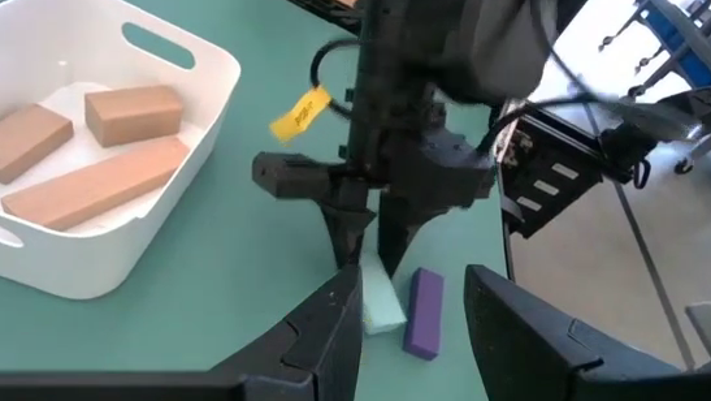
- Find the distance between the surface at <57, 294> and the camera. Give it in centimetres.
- Estimated at 25.2 cm.
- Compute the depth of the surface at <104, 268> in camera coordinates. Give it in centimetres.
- Roughly 23.7 cm.
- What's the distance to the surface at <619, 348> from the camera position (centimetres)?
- Roughly 6.1 cm.
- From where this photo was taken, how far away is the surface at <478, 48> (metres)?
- The surface at <478, 48> sits about 0.197 m away.
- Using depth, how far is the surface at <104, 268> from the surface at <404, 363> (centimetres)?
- Just about 21.1 cm.
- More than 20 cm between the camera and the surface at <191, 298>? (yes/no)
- Yes
